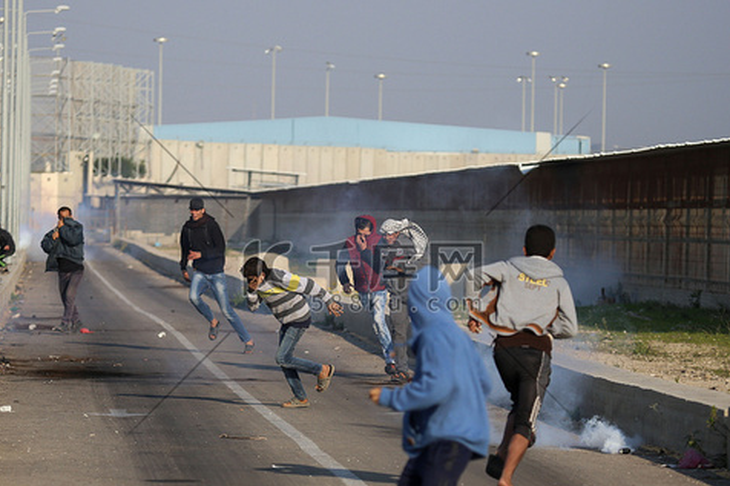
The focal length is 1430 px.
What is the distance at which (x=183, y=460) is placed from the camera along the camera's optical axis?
431 inches

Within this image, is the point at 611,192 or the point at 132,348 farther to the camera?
the point at 611,192

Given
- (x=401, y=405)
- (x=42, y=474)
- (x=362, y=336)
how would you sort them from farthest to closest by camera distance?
1. (x=362, y=336)
2. (x=42, y=474)
3. (x=401, y=405)

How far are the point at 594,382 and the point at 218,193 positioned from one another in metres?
65.2

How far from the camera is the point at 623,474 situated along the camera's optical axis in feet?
35.7

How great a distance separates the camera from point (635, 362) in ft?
56.9

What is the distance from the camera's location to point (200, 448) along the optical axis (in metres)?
11.6

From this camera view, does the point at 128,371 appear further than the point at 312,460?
Yes

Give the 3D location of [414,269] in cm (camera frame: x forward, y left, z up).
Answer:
(1658, -58, -30)

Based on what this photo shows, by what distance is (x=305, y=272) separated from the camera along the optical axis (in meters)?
44.3

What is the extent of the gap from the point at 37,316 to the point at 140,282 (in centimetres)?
1663

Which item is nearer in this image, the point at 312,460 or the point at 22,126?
the point at 312,460

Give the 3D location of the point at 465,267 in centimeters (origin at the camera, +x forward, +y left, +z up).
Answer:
(3285, -231, -57)

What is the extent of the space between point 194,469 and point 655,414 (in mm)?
4164

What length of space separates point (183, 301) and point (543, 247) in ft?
84.6

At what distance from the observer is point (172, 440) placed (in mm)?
11984

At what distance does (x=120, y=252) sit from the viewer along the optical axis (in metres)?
72.9

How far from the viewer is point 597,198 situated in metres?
31.3

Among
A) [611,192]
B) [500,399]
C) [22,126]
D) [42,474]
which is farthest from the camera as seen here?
[22,126]

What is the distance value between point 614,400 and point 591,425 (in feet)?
1.11

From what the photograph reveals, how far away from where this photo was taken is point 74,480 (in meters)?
10.0

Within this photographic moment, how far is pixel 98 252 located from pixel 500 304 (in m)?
65.2

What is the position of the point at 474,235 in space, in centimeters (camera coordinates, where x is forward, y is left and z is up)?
(3737, -287, 20)
